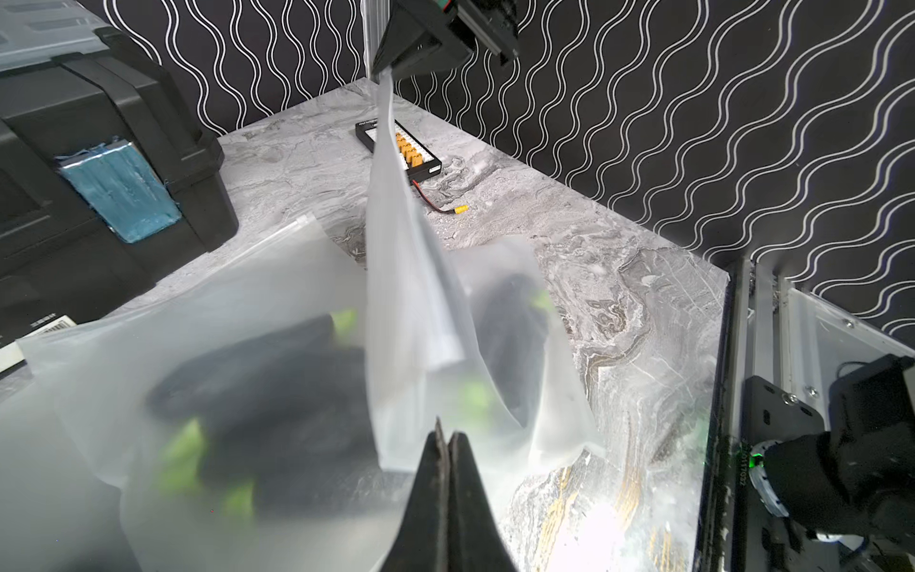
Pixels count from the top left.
What does the arm have to do, in the gripper's frame, to bring its fingertips to the black toolbox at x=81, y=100? Reply in plain English. Seen from the gripper's frame, the fingertips reach the black toolbox by moving 24.7 centimetres left, 8.7 centimetres up and 17.6 centimetres forward.
